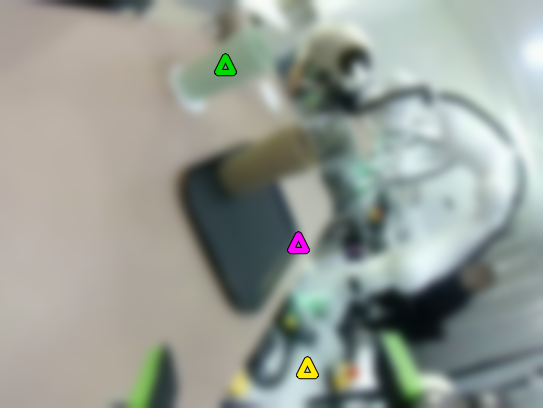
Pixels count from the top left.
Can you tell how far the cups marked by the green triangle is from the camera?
approximately 0.593 m
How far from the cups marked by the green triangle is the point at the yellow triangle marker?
approximately 0.852 m
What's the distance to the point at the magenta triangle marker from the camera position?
approximately 0.855 m
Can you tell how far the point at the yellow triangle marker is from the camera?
approximately 1.031 m
